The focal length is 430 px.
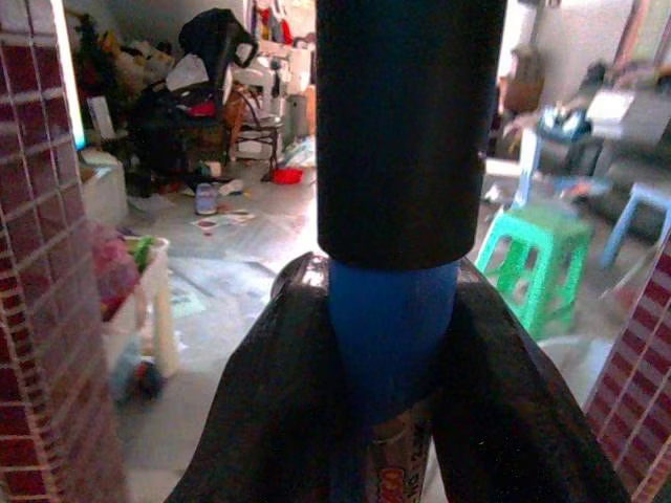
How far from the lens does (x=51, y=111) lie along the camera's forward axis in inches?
17.56

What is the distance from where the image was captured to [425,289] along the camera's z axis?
6.1cm

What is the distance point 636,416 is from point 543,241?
0.700m

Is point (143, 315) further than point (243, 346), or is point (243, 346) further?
point (143, 315)

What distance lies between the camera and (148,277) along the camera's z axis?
0.951 metres

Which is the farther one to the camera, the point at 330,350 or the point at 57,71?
the point at 57,71

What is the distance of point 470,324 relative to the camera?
2.73 inches

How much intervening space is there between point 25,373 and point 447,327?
0.486 metres

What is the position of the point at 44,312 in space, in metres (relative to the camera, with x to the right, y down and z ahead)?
(-0.302, 0.068, 0.442)

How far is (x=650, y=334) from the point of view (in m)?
0.692

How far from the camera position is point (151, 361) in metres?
1.196

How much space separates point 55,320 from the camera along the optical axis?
0.464 metres

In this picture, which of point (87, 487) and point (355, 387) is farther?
point (87, 487)

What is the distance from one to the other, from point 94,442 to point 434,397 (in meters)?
0.670

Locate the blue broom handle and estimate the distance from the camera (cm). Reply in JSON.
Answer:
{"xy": [389, 325], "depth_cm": 6.2}

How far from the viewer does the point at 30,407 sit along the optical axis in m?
0.428

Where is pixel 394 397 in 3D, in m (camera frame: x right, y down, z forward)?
(0.009, 0.024, 0.069)

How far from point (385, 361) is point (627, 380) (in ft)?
2.796
